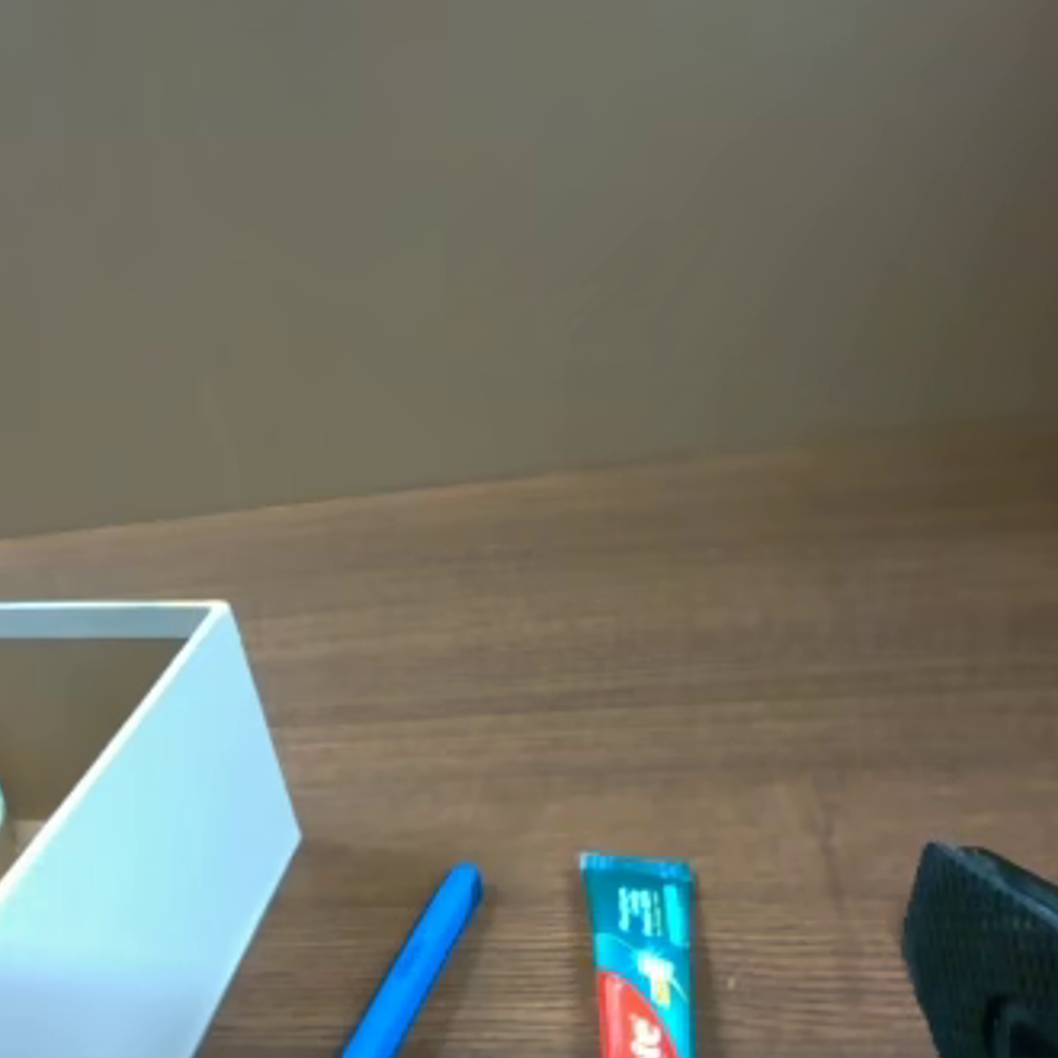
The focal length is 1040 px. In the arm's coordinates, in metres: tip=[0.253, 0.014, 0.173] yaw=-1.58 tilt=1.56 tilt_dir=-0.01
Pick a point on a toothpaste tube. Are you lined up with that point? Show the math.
Toothpaste tube: at (642, 889)
Going straight down, the gripper lands: below the picture
Gap right in the picture ≈ 0.033 m
Gap up in the picture ≈ 0.166 m
Picture right, in the arm's axes = (cos(yaw), sin(yaw)) = (cos(-1.58), sin(-1.58)) = (-0.009, -1.000)
Picture up, in the arm's axes = (-sin(yaw), cos(yaw)) = (1.000, -0.009)
Move = gap right × picture right + gap up × picture up = 0.033 × (-0.009, -1.000) + 0.166 × (1.000, -0.009) = (0.166, -0.034) m
Goal = tip + move = (0.253, 0.014) + (0.166, -0.034) = (0.419, -0.020) m
Distance to move = √(0.166² + (-0.034)²) = 0.169 m
Lined up (within 0.02 m)? 0.169 ≥ 0.02, so no
